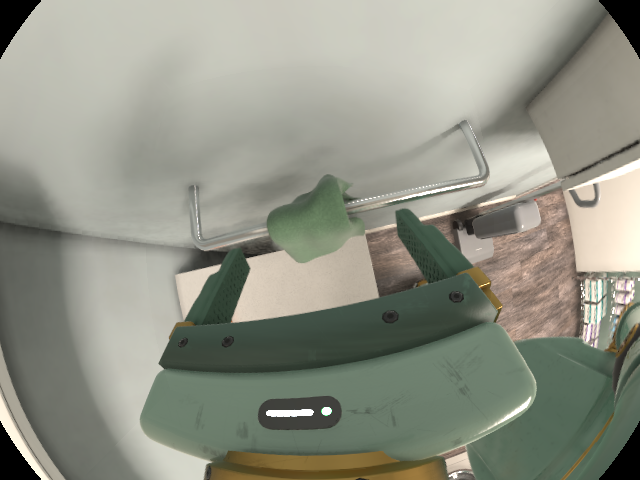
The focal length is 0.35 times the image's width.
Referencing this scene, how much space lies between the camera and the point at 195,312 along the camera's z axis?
0.097 m

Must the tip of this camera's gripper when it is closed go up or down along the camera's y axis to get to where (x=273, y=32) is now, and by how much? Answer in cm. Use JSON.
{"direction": "up", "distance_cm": 15.1}

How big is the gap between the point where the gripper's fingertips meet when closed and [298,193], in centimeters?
33.9

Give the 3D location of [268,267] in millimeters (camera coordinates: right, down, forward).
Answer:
(-139, 74, 585)

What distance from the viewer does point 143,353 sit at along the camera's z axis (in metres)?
0.401

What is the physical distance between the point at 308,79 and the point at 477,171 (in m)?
0.613

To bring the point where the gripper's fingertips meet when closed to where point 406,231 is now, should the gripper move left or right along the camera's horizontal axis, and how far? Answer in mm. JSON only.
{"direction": "right", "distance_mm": 53}

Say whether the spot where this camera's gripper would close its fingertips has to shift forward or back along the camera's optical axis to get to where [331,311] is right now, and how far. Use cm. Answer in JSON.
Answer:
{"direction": "back", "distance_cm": 8.9}

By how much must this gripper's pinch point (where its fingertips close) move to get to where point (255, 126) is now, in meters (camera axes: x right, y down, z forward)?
(-0.071, -0.128, 0.066)

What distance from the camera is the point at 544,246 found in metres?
1.226

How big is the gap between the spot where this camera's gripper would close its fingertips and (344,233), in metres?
0.125

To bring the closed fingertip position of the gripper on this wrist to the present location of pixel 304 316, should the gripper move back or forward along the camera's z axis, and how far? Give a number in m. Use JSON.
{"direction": "back", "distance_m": 0.088}

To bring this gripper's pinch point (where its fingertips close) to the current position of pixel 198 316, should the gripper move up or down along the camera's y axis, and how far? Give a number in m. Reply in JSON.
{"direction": "down", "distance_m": 0.037}

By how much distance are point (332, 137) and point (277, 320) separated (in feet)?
0.889

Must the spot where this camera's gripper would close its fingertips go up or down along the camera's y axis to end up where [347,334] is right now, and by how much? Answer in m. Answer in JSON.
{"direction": "down", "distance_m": 0.024}

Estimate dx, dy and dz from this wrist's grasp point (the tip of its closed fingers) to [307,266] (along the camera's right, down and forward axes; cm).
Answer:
(-3.1, 6.8, 41.8)

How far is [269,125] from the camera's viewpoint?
224 millimetres

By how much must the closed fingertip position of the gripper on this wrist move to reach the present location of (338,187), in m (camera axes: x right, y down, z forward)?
(0.023, -0.062, 0.097)

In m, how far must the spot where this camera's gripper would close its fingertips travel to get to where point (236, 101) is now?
0.155

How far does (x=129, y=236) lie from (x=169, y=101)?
0.476 metres
